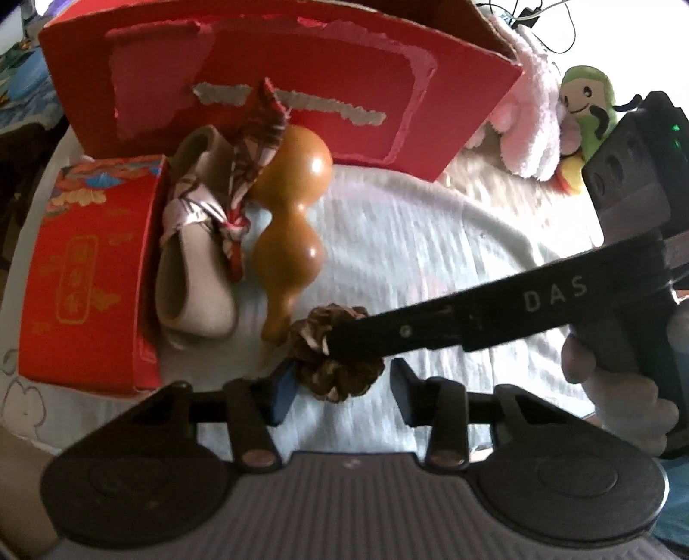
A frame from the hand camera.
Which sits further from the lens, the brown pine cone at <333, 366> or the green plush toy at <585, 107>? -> the green plush toy
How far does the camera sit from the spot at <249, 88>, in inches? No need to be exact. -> 6 in
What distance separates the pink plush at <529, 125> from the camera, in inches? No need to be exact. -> 9 in
